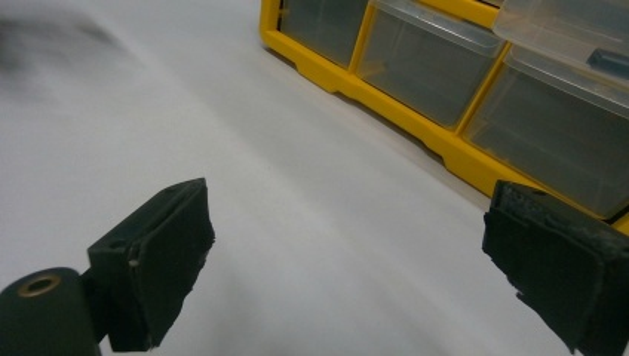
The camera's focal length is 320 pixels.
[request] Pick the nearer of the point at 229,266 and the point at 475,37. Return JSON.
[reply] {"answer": "point at 229,266"}
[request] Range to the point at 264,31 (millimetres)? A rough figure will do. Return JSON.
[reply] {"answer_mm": 374}
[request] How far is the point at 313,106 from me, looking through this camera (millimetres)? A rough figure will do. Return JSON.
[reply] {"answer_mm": 312}
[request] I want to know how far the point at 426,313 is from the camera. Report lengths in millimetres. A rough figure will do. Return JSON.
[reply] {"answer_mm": 169}
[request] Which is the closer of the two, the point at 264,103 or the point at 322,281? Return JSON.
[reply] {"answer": "point at 322,281"}
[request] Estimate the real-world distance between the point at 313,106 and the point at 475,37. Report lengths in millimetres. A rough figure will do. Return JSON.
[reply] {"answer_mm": 146}
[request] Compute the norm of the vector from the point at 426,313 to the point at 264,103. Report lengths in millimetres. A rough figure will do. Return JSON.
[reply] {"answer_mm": 216}
